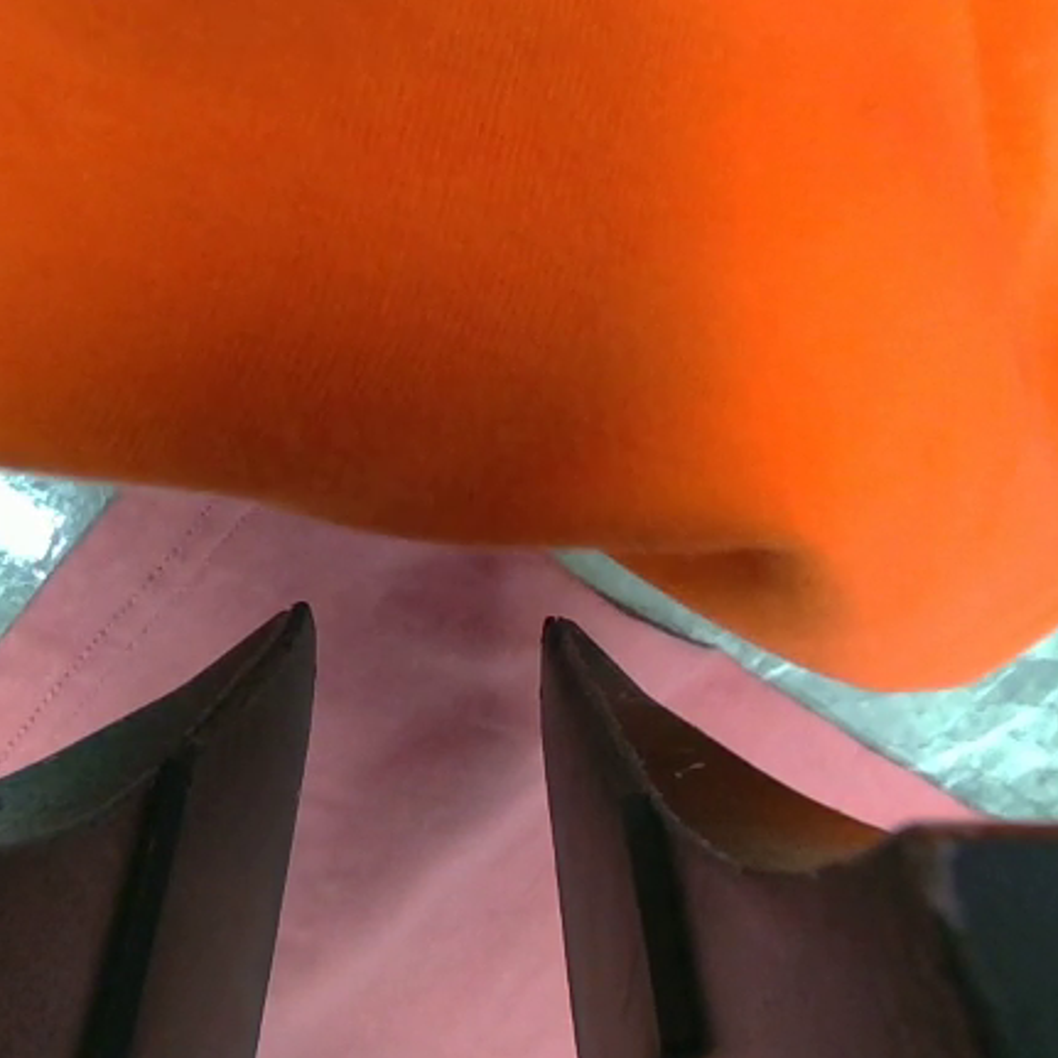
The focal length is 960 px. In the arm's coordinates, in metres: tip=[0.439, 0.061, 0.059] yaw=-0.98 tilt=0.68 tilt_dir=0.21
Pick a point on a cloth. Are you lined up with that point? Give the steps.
Cloth: pixel (420, 958)
Going straight down, the gripper lands at: (374, 560)
Error right in the image: about 0.012 m
Error up in the image: about -0.099 m
Image right, in the arm's axes = (cos(yaw), sin(yaw)) = (cos(-0.98), sin(-0.98)) = (0.557, -0.830)
Image up, in the arm's axes = (-sin(yaw), cos(yaw)) = (0.830, 0.557)
Move = error right * image right + error up * image up = 0.012 * (0.557, -0.830) + (-0.099) * (0.830, 0.557) = (-0.075, -0.065) m
Goal = tip + move = (0.439, 0.061) + (-0.075, -0.065) = (0.364, -0.004) m
Distance to move = sqrt((-0.075)^2 + (-0.065)^2) = 0.099 m
Lined up (within 0.02 m)? 0.099 >= 0.02, so no
